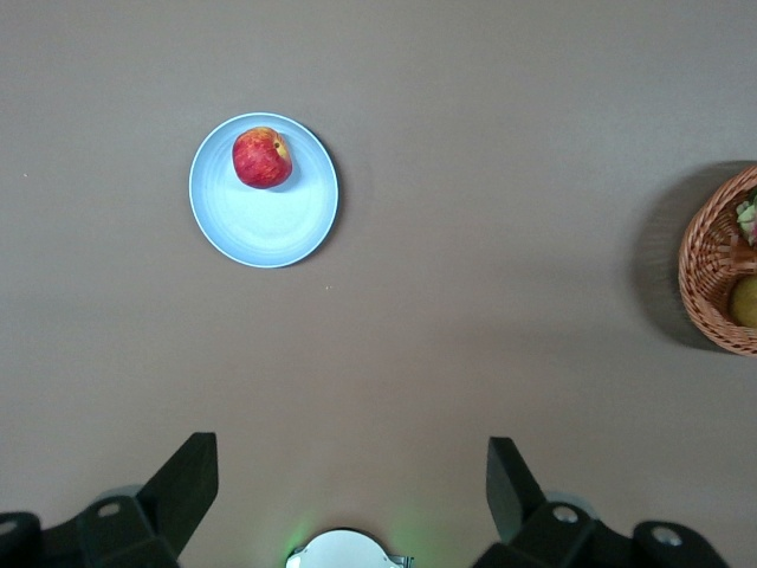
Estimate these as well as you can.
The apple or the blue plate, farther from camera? blue plate
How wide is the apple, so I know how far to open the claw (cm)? 6.6
